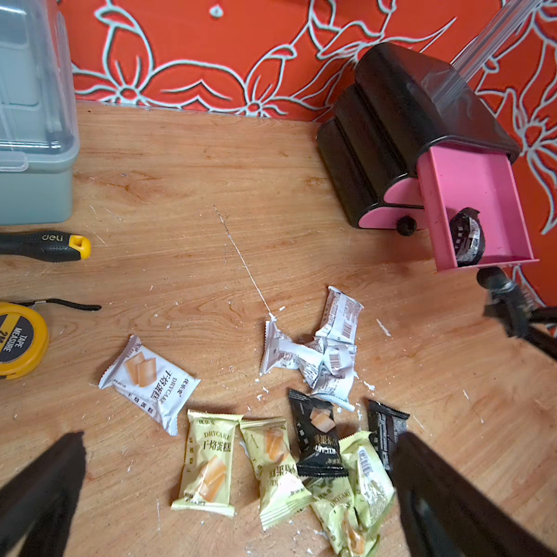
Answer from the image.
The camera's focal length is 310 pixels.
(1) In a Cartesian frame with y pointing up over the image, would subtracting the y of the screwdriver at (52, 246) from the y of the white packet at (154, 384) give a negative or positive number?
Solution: Negative
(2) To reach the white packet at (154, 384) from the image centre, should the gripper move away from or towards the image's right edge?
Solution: Away from
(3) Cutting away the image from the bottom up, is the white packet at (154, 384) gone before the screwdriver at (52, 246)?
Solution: Yes
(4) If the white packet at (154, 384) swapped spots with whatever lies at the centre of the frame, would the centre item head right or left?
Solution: Left
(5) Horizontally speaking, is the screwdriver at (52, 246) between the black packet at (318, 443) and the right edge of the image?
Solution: No
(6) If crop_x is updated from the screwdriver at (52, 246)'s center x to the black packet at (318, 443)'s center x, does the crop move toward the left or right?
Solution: Right
